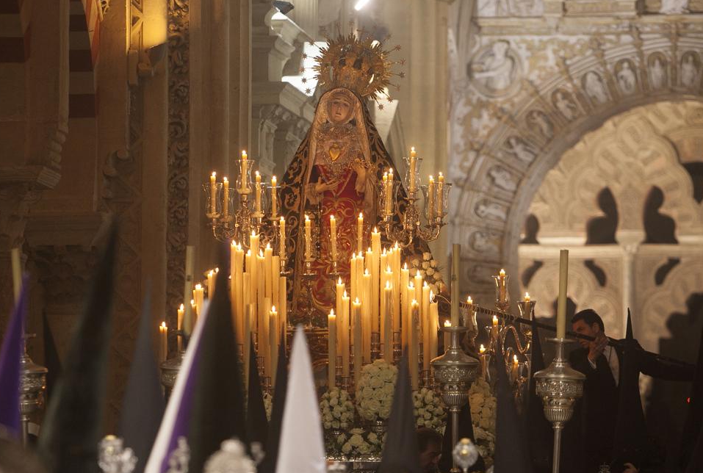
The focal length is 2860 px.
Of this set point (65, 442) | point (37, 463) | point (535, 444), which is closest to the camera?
point (37, 463)

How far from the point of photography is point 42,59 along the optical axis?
53.5 ft

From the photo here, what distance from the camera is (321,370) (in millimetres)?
16419

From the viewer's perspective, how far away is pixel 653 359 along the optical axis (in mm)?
16070

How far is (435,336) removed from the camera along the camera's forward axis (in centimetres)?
1502

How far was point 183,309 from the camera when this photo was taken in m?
13.9

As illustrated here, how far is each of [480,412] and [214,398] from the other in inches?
312

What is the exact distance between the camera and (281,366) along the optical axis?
9000 mm

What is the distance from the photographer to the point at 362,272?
14.9m

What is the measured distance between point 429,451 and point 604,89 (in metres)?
29.4

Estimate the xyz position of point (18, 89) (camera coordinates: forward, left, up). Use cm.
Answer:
(1635, 190, 84)

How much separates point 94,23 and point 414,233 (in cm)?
371

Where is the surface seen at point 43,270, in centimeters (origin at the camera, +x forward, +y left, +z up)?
(1934, 208, -23)

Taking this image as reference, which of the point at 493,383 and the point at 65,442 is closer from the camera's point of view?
the point at 65,442

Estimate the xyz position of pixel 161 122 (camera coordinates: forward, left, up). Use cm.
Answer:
(2032, 135, 81)

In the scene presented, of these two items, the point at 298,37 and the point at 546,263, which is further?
the point at 546,263

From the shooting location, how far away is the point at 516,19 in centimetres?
4229

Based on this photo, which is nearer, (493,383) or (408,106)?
(493,383)

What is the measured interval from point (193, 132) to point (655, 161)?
2436 cm

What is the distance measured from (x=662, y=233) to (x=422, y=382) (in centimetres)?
3047

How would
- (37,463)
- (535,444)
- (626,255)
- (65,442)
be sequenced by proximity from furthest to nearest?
1. (626,255)
2. (535,444)
3. (65,442)
4. (37,463)

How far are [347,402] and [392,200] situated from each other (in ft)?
7.54

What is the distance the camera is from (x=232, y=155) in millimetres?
21957
